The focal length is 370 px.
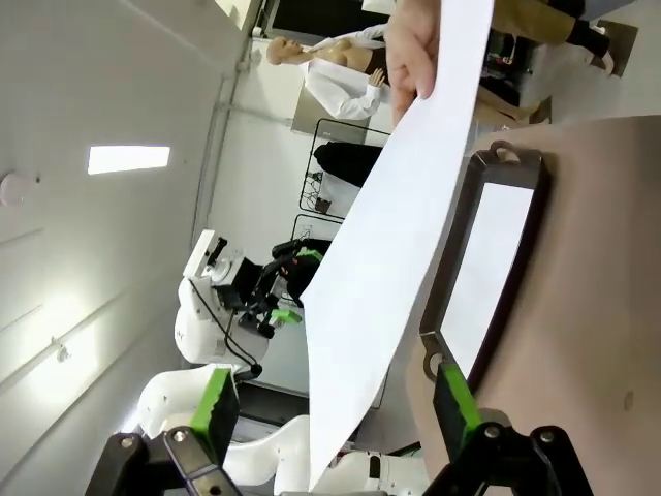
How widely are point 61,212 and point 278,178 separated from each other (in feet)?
9.228

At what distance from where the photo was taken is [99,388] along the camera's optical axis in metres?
2.606

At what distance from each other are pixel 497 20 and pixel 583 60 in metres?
0.690

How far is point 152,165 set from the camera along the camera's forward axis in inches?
112.84

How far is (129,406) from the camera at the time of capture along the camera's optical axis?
10.511ft

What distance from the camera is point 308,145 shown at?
4.263 m

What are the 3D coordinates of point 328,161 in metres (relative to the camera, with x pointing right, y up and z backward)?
(-0.036, 1.034, -3.840)

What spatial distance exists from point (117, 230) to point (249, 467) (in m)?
2.442

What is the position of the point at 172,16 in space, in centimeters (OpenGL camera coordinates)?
(-127.5, 195.0, -233.5)

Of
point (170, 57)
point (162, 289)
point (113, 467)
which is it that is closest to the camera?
point (113, 467)

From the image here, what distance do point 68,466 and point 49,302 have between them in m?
1.427

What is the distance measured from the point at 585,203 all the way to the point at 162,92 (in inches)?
124.68

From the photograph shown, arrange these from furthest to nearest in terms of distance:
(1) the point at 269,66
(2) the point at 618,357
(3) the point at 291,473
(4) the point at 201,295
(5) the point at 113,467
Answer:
(1) the point at 269,66 → (3) the point at 291,473 → (4) the point at 201,295 → (2) the point at 618,357 → (5) the point at 113,467

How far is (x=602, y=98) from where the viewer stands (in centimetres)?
137.3

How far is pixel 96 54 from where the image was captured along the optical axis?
170.1cm

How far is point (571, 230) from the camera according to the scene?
36.3 centimetres

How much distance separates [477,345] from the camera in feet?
1.730

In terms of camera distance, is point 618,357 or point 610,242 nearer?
point 618,357

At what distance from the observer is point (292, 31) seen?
13.464ft

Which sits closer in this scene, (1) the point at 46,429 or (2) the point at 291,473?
(2) the point at 291,473

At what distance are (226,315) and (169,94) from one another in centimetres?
293.1

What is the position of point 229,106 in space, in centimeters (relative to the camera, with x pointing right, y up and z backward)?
(-125.3, 186.7, -417.9)

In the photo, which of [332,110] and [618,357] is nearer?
[618,357]
